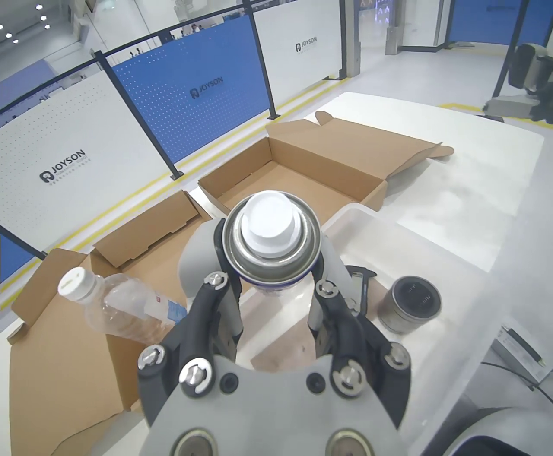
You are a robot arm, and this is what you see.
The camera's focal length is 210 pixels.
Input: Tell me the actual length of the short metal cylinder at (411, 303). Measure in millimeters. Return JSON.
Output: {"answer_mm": 77}
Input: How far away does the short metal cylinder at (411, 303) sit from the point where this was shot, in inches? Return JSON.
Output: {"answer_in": 8.6}
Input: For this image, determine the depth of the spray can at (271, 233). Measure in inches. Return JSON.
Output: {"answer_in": 3.5}
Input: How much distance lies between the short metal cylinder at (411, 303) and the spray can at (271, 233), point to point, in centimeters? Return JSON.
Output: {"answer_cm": 21.2}
